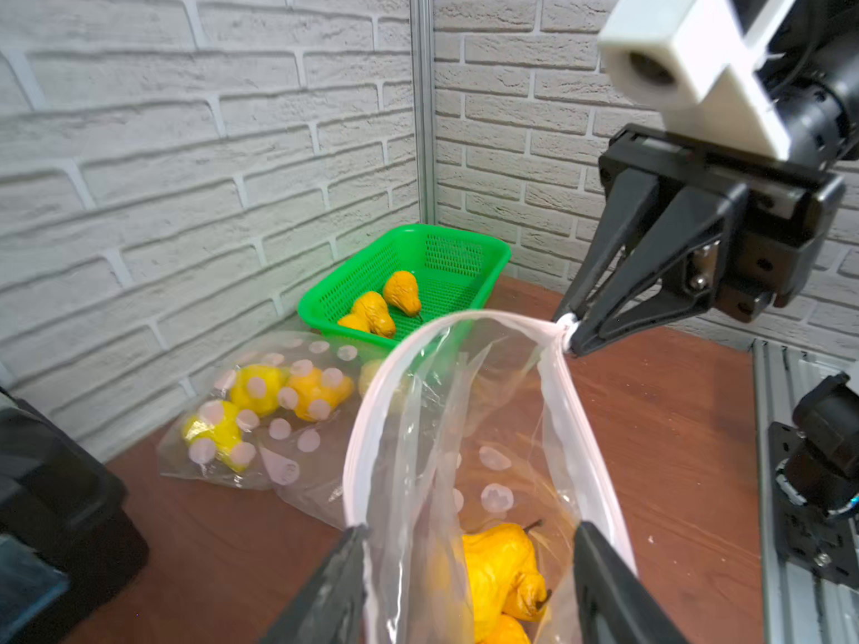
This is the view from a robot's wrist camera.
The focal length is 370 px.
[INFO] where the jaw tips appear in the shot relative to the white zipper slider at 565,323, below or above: Below
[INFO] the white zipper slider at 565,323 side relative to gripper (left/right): Right
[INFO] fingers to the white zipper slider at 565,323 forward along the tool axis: 9cm
